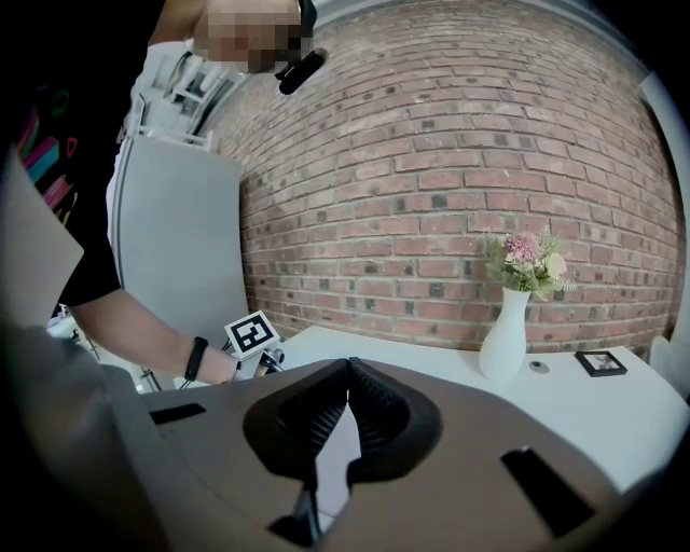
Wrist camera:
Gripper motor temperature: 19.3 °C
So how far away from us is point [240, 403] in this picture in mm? 46 millimeters.
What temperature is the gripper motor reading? The gripper motor is reading 19.3 °C.
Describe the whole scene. A wide-angle view from a gripper shows a room with a brick wall and white furniture along it. Decorative items stand on a white surface to the right, and a person is partly visible on the left. The gripper's dark, ribbed fingers are at the bottom of the view.
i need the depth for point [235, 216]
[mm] 646 millimeters.
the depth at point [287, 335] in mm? 739 millimeters.
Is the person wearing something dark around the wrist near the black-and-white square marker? Yes, a black wristband.
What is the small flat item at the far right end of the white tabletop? It is a small black-framed picture.
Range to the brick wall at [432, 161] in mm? 362 millimeters.
